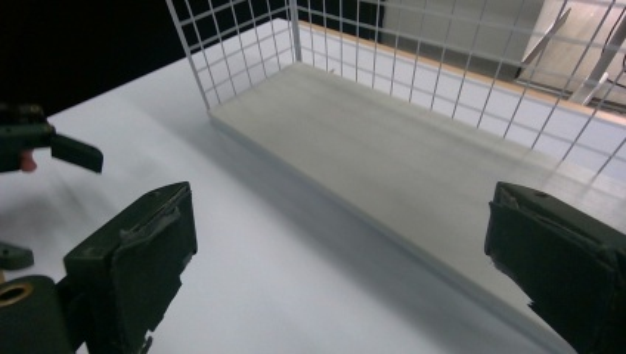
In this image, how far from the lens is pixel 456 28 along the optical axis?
1.632m

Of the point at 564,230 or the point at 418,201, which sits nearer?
the point at 564,230

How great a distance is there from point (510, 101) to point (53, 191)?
1.659 feet

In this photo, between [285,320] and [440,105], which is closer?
[285,320]

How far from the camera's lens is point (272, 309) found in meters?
0.227

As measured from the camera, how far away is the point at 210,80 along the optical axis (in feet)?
1.513

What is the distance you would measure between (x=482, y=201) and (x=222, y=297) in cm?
21.4

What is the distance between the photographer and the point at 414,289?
0.226 m

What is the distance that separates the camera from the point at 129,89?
18.41 inches

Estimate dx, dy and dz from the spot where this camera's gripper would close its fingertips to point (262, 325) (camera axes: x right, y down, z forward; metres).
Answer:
(-0.044, 0.096, 0.108)

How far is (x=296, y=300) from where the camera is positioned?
230mm

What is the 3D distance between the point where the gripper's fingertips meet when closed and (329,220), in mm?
165

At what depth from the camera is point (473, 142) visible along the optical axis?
0.301 m

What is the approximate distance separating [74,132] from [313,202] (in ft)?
1.093

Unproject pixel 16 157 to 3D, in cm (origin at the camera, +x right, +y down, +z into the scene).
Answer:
(-22.0, -1.5, 23.7)

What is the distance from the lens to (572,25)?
5.656ft

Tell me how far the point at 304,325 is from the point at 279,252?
61mm

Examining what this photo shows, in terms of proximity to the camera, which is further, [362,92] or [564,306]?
[362,92]

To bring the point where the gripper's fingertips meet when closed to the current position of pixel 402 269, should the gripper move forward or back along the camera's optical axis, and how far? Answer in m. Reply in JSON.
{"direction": "forward", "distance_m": 0.125}

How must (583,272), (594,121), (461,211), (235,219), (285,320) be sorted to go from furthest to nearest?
(594,121) > (235,219) > (461,211) > (285,320) > (583,272)

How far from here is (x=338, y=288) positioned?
233mm

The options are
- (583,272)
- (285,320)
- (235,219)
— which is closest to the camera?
(583,272)

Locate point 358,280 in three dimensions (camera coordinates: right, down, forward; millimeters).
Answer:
(33, 77, 235)

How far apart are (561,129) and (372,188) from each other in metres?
0.217

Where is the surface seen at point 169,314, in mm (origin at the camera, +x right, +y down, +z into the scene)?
(-104, 100, 231)

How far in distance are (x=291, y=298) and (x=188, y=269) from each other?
89 mm

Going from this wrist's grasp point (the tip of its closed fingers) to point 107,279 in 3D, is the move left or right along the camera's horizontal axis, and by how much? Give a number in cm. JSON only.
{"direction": "left", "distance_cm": 4.6}
